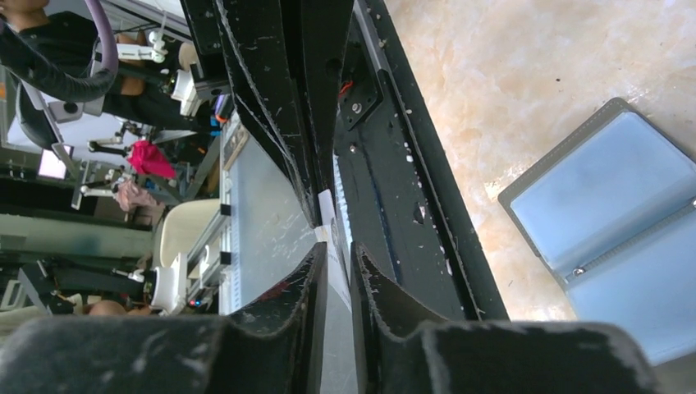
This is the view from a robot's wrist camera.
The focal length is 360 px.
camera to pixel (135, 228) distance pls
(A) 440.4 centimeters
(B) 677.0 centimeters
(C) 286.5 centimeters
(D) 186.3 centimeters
(A) 440.4 centimeters
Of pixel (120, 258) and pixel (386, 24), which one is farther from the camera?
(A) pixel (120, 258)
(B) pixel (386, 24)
(A) pixel (120, 258)
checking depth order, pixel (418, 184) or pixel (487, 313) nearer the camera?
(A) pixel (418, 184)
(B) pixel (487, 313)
(B) pixel (487, 313)
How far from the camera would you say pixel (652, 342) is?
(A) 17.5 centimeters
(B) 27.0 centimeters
(A) 17.5 centimeters
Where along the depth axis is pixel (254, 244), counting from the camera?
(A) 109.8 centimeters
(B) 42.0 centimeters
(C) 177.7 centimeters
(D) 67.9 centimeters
(D) 67.9 centimeters
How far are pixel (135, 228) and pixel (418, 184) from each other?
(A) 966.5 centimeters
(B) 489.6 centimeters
(B) 489.6 centimeters
